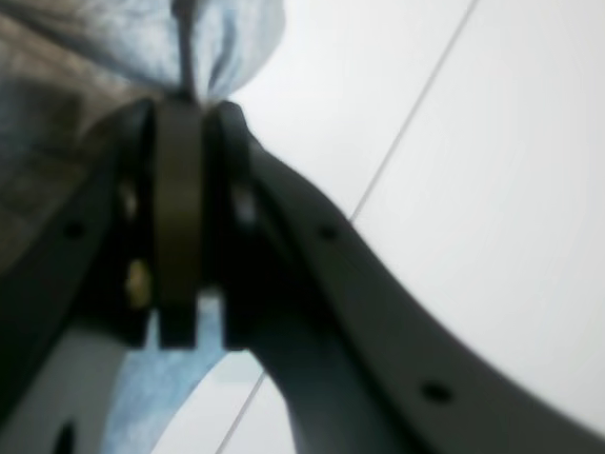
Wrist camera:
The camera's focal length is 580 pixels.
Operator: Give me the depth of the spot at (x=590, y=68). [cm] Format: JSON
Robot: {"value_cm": 19.9}
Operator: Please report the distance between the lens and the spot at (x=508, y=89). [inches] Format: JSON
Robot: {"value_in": 7.5}
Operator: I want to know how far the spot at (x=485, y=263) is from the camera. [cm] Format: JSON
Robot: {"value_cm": 20.5}
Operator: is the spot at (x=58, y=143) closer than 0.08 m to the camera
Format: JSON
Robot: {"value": false}
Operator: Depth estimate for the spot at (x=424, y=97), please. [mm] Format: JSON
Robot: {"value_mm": 179}
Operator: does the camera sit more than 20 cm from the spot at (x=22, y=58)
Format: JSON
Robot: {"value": false}
